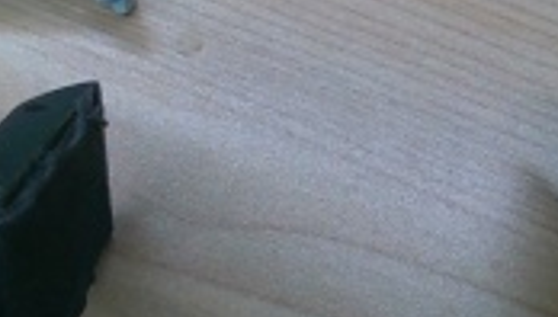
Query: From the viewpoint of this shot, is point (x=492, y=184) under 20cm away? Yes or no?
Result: yes
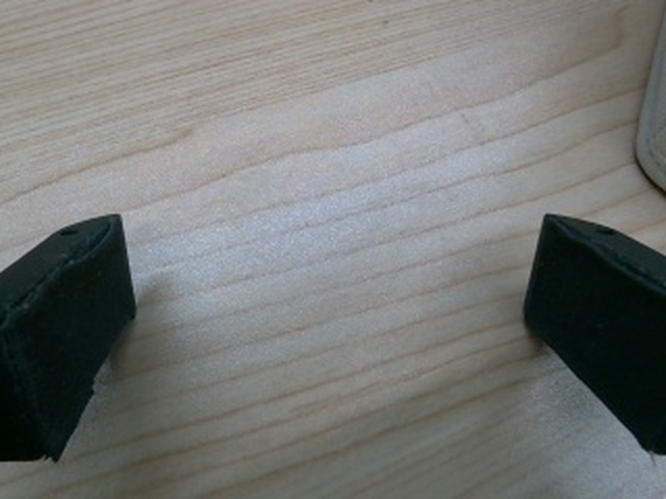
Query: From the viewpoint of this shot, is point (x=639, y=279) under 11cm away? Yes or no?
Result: yes
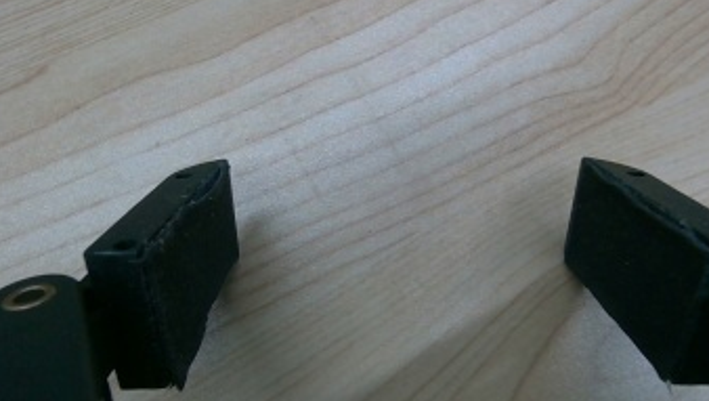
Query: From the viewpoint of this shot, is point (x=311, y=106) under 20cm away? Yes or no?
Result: yes
